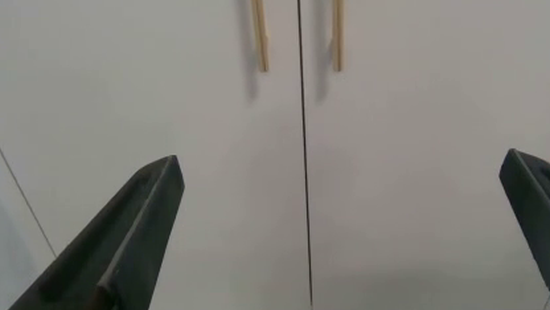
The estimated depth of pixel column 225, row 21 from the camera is 0.470 m.
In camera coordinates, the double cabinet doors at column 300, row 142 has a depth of 0.541 m.
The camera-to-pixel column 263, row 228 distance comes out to 0.622 m.
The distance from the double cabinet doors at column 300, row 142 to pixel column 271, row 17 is 0.153 m.
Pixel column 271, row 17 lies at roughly 0.463 m from the camera.
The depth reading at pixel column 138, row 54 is 0.498 m.
